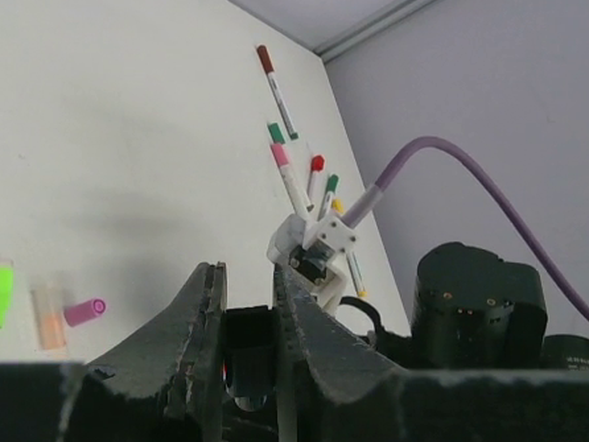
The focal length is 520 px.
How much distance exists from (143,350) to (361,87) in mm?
899

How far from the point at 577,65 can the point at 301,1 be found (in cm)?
41.0

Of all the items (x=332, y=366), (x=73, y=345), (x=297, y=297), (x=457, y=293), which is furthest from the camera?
(x=73, y=345)

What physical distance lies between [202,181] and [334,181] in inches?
11.37

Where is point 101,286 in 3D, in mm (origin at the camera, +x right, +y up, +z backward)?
(-140, -48, -365)

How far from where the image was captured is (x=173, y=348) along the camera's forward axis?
8.3 centimetres

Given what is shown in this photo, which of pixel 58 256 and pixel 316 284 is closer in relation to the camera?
pixel 316 284

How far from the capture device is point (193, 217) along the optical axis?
1.570 ft

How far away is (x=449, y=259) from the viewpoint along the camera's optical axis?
31.0 cm

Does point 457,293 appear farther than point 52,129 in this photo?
No

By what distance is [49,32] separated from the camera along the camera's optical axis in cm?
40.4

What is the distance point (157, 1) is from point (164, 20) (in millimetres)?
23

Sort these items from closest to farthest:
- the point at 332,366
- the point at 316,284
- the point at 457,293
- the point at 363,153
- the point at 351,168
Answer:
1. the point at 332,366
2. the point at 457,293
3. the point at 316,284
4. the point at 351,168
5. the point at 363,153

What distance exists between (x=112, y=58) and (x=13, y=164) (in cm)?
16.6

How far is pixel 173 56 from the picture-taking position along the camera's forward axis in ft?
1.77

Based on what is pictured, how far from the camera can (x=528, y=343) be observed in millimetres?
295

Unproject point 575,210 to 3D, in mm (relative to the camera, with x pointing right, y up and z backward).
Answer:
(395, 15, -761)

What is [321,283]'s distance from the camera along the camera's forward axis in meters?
0.31

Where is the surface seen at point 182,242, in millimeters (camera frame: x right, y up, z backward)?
(-99, -19, -455)

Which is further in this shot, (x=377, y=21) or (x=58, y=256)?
(x=377, y=21)

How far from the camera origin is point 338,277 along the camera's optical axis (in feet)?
1.03

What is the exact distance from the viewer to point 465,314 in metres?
0.28

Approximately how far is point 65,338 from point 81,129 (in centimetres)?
16.8
